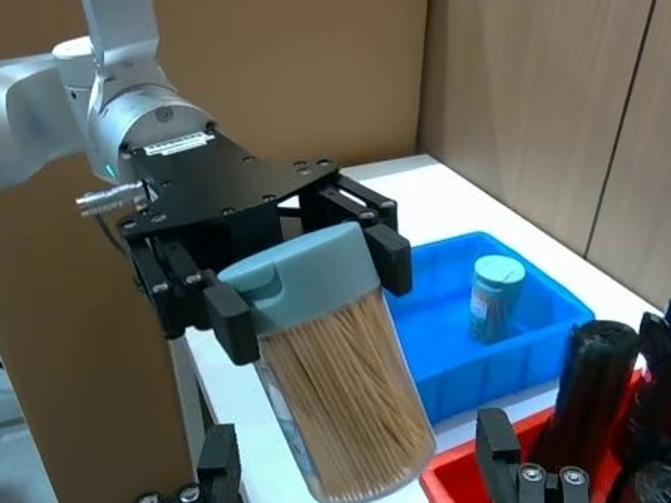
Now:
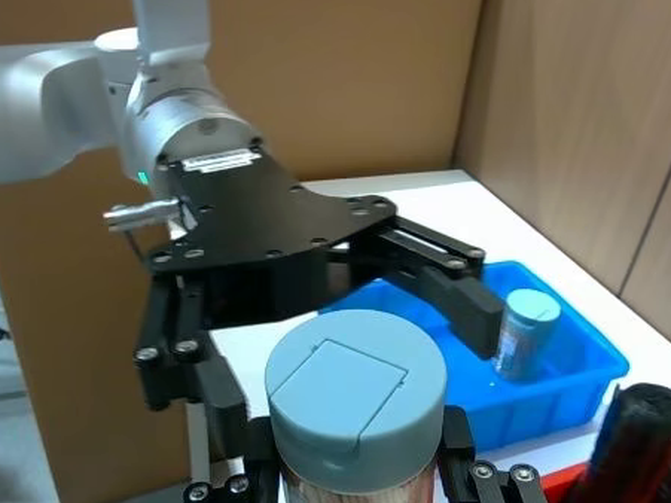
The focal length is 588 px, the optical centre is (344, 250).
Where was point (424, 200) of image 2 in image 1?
[390, 185]
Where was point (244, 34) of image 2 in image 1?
[200, 40]
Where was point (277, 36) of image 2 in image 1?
[232, 39]
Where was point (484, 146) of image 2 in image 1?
[445, 126]
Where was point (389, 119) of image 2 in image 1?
[350, 110]
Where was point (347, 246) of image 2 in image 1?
[297, 204]
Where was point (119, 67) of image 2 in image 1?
[77, 72]
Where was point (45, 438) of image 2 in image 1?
[45, 457]
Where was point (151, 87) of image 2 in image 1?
[108, 85]
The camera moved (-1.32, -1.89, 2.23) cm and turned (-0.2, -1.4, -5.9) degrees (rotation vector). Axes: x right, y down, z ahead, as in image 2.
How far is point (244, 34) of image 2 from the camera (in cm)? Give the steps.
Same point in image 1: (200, 40)
Lens distortion: small
Without the rotation = (200, 40) rotated by (0.2, 1.4, 5.9) degrees = (237, 26)
Parallax in y = 26 - 34 = -8 px, too small to triangulate
Depth by eye ≈ 75.9 cm
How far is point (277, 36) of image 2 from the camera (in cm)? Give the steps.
Same point in image 1: (232, 39)
Lens distortion: small
Without the rotation = (232, 39) rotated by (0.2, 1.4, 5.9) degrees = (269, 28)
Parallax in x = 269 - 277 = -8 px, too small to triangulate
Depth by eye ≈ 77.6 cm
